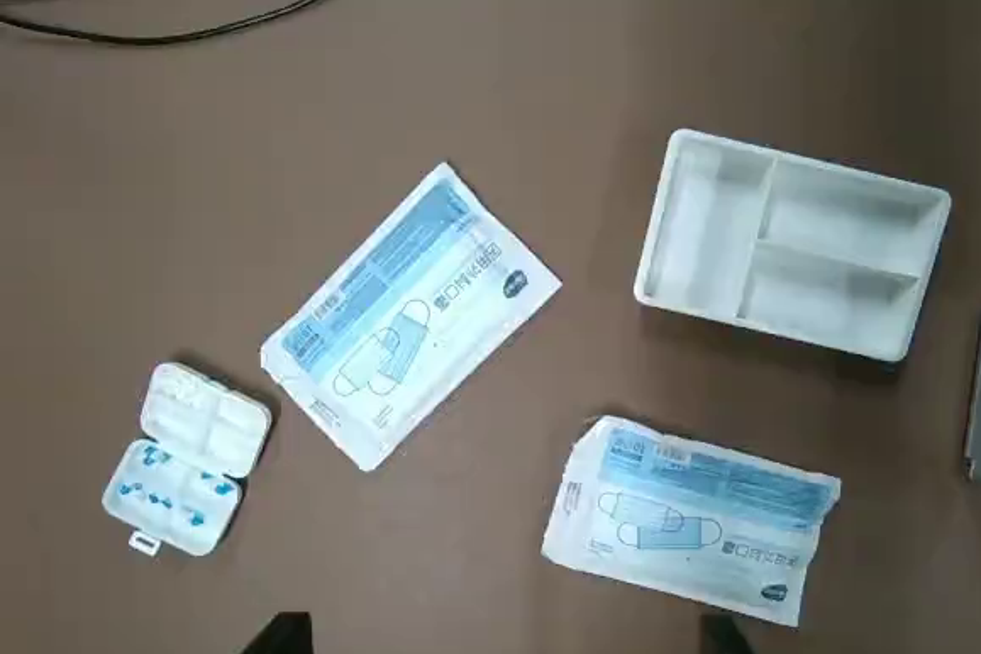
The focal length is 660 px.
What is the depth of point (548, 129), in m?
0.563
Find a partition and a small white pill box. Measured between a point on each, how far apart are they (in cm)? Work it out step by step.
Partition: at (793, 244), depth ≈ 57.0 cm
Small white pill box: at (183, 456), depth ≈ 59.8 cm
Offset across the image ≈ 57.8 cm
Depth offset = 59.8 − 57.0 = 2.8 cm
Straight-line distance = √(offset across the image² + depth offset²) = √(57.8² + 2.8²) = 57.9 cm
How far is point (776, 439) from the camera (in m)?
0.591
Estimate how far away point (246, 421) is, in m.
0.587
